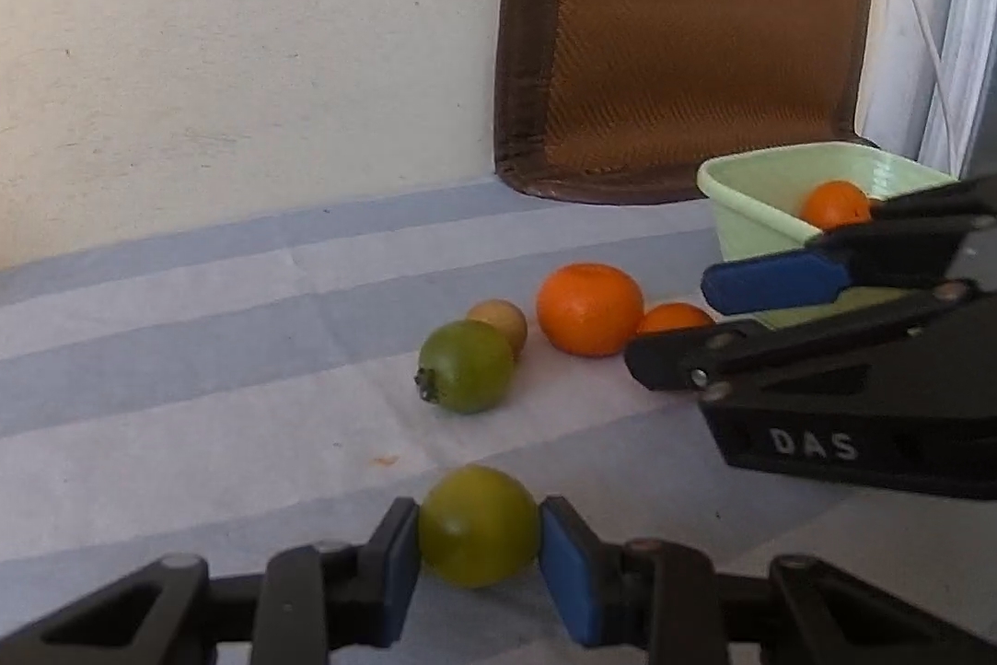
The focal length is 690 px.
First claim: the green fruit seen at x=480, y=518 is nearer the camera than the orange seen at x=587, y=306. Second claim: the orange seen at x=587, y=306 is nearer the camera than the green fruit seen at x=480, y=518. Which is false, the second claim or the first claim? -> the second claim
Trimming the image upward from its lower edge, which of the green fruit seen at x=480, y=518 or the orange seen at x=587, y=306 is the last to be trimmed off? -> the orange
